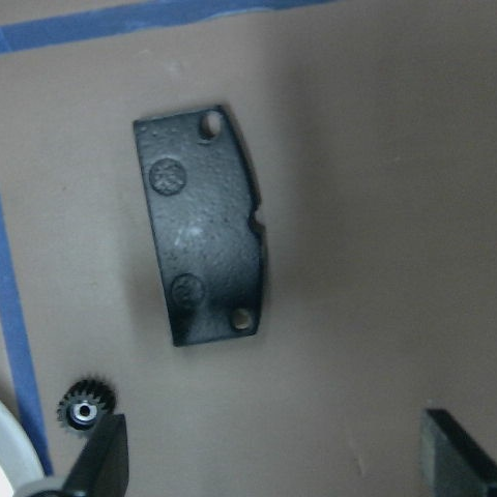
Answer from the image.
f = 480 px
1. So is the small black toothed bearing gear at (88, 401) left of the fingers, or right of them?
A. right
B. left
B.
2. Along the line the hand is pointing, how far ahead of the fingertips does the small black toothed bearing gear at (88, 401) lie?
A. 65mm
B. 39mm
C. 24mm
B.
